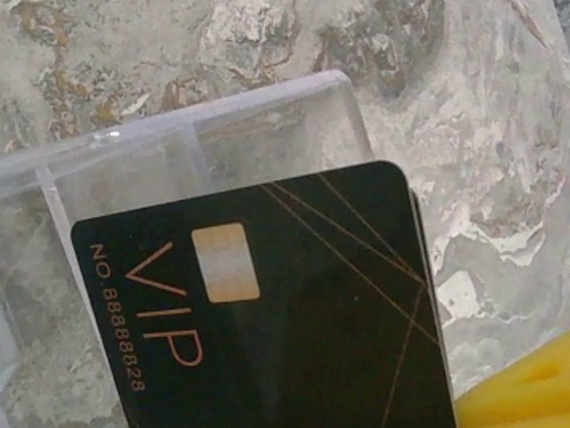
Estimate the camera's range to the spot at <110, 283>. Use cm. 9.0 centimeters, roughly.
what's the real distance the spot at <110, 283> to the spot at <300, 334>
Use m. About 0.029 meters.
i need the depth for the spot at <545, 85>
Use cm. 36.5 centimeters, roughly.
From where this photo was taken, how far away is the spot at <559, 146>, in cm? The spot at <559, 146> sits about 36.8 centimeters away.
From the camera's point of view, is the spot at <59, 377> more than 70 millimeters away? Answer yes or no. Yes
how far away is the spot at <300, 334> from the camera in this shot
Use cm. 8.3 centimeters from the camera.
